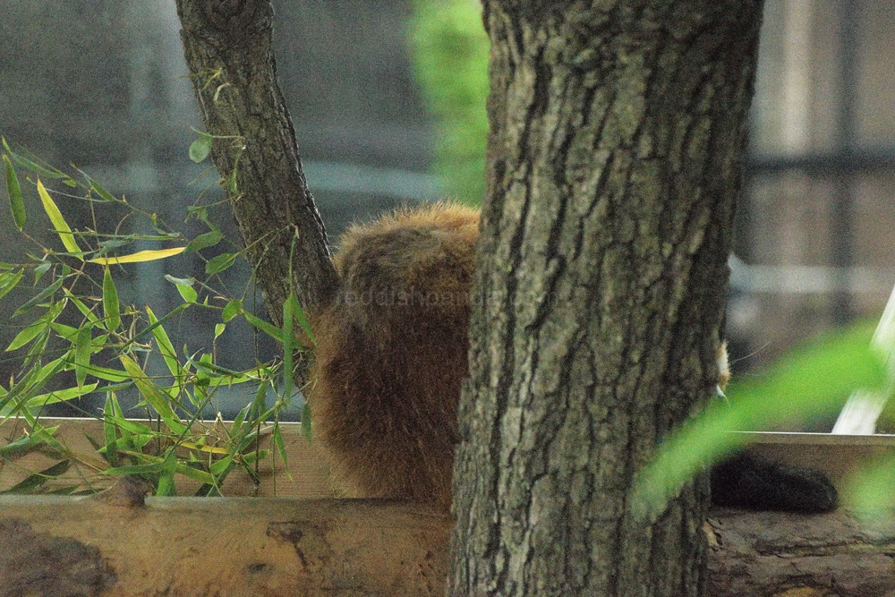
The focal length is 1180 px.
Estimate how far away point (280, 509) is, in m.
0.98
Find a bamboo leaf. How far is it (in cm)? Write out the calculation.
Location: (139, 256)
Edge pixels: (88, 260), (185, 250)
Apparent span = sqrt((185 - 88)^2 + (260 - 250)^2) = 98 px
Actual span: about 9.0 cm
Distance from the camera = focal length * actual span / apparent span = 1180 * 9.0 / 98 = 108.4 cm
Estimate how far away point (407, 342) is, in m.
0.99
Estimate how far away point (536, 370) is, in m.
0.78
